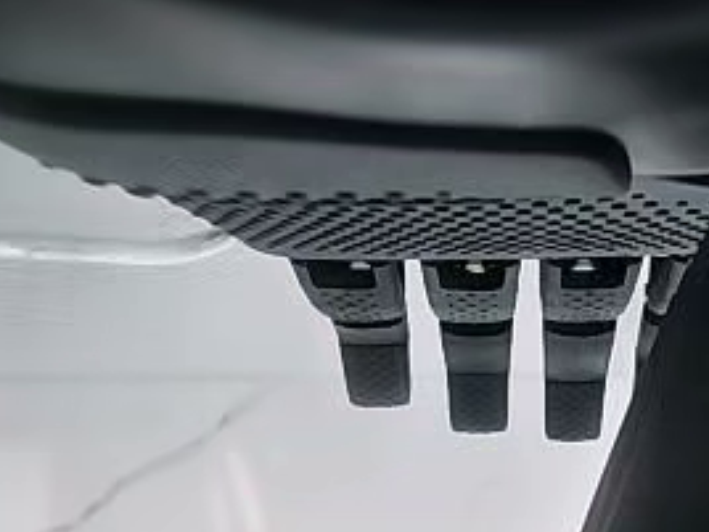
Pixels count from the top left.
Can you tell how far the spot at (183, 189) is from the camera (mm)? ~78mm
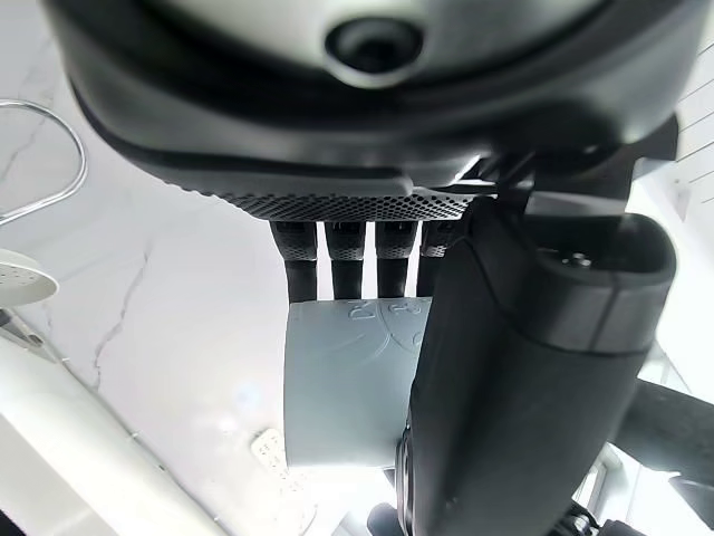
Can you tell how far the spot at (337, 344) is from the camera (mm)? ~120mm
